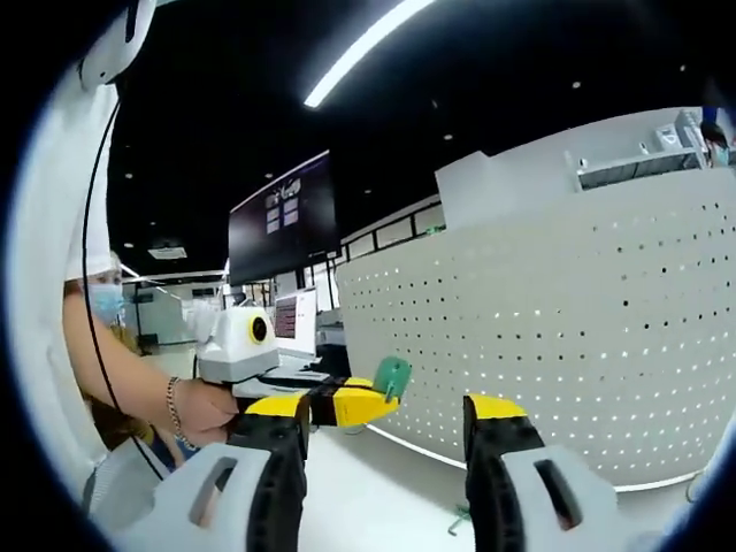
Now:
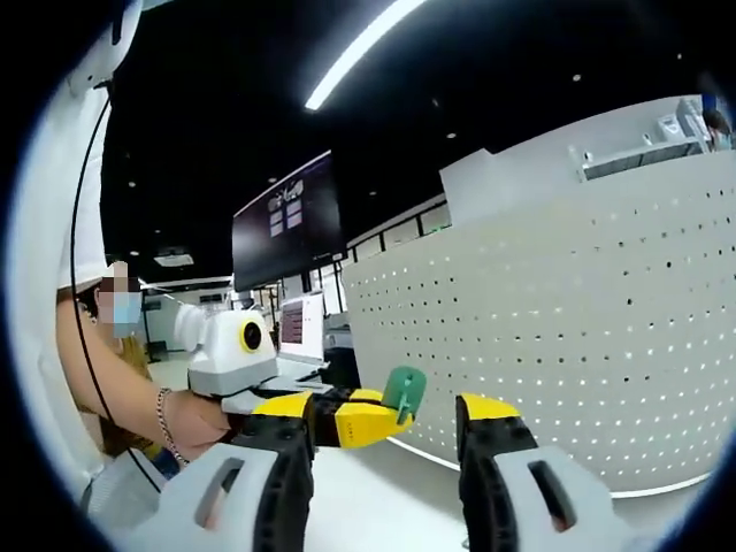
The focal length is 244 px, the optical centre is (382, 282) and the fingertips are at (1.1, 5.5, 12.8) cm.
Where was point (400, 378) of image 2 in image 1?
[388, 367]
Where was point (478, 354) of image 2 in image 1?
[468, 351]
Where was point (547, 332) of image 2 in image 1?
[543, 331]
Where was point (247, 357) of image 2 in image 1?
[255, 348]
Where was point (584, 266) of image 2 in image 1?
[580, 270]
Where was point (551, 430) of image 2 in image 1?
[550, 425]
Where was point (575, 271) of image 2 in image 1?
[571, 275]
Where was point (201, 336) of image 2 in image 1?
[213, 328]
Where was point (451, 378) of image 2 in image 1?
[438, 373]
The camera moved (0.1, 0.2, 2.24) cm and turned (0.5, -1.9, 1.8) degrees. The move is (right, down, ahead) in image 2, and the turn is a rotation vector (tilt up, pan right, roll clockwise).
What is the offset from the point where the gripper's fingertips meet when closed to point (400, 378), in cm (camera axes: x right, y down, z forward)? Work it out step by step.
Match in image 1: (388, 367)
Lens distortion: small
Without the rotation = (388, 367) rotated by (-0.5, 1.9, -1.8) degrees = (399, 369)
Disparity in y = 369 - 378 = -9 px, too small to triangulate
Estimated depth ~ 14.5 cm
Right of the camera ~ 1.2 cm
Down from the camera ~ 6.0 cm
Offset = (right, down, depth) - fingertips = (1.2, 6.0, 14.5) - (1.1, 5.5, 12.8) = (0.1, 0.5, 1.7) cm
Between the fingers? no
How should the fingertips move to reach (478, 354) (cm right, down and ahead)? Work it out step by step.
Match in image 1: (468, 351)
Lens distortion: small
Without the rotation = (468, 351) rotated by (-0.5, 1.9, -1.8) degrees = (480, 351)
Disparity in y = 351 - 354 = -3 px, too small to triangulate
Estimated depth ~ 27.2 cm
Right of the camera ~ 11.8 cm
Down from the camera ~ 8.8 cm
Offset = (right, down, depth) - fingertips = (11.8, 8.8, 27.2) - (1.1, 5.5, 12.8) = (10.7, 3.3, 14.4) cm
Between the fingers? no
